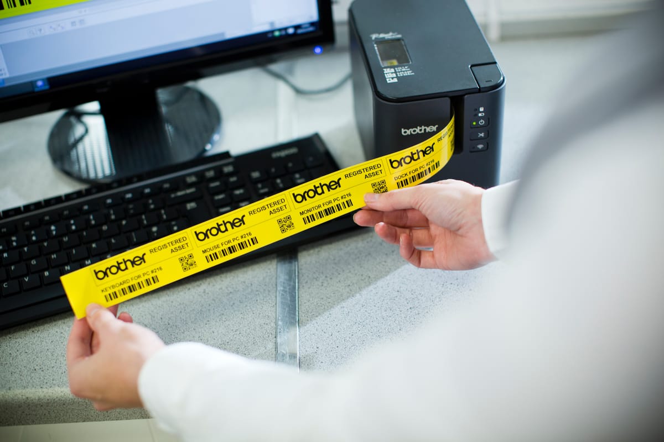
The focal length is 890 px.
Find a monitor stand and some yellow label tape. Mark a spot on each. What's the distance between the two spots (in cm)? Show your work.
Monitor stand: at (134, 133), depth ≈ 98.5 cm
Yellow label tape: at (254, 225), depth ≈ 80.1 cm
Offset in the image plane ≈ 18.0 cm
Depth offset = 98.5 − 80.1 = 18.4 cm
Total distance = √(offset in the image plane² + depth offset²) = √(18.0² + 18.4²) = 25.7 cm
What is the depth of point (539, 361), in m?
0.55
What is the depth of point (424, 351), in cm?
58.5
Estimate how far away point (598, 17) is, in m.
1.10
